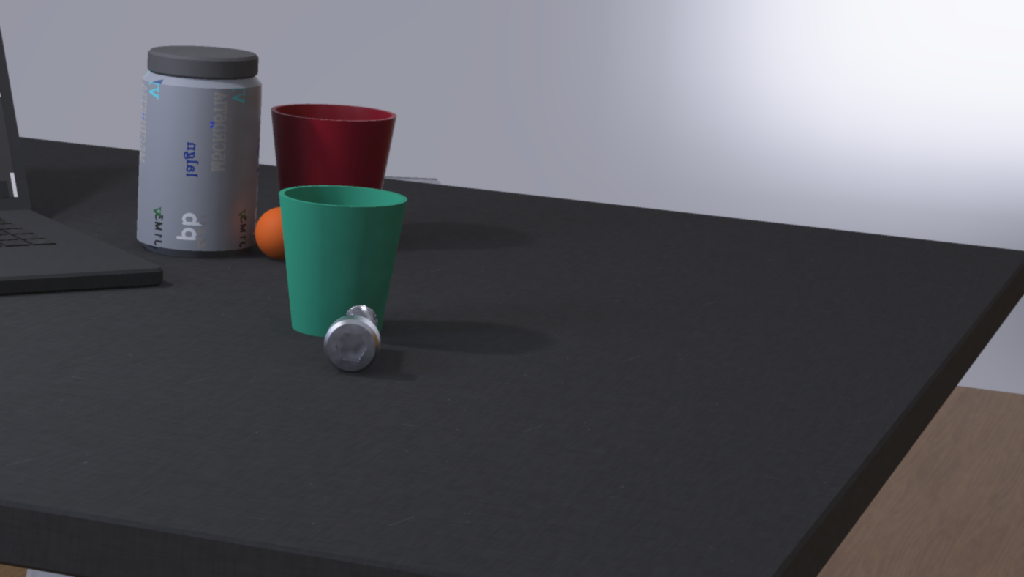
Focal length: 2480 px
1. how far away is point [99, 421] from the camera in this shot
4.1 feet
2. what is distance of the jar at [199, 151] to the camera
5.5 feet
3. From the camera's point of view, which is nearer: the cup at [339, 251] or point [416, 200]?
the cup at [339, 251]
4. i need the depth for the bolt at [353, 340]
4.6 feet
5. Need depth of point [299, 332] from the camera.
4.9 feet
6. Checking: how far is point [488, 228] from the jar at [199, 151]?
0.9 feet
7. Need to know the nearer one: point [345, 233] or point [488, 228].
point [345, 233]
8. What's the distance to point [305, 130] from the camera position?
5.7 feet
